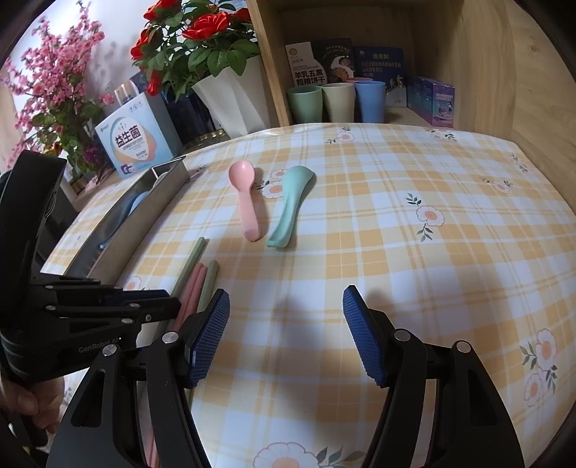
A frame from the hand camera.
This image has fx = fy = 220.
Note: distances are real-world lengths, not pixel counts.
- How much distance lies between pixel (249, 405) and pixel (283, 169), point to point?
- about 28.3 centimetres
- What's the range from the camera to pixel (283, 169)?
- about 30.6 centimetres
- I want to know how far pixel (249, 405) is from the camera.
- about 11.0 centimetres
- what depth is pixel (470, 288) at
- about 12.2 centimetres
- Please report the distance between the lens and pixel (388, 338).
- about 7.4 centimetres
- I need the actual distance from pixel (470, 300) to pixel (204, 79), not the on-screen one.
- about 49.8 centimetres
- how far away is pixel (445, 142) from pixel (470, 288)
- about 30.8 centimetres
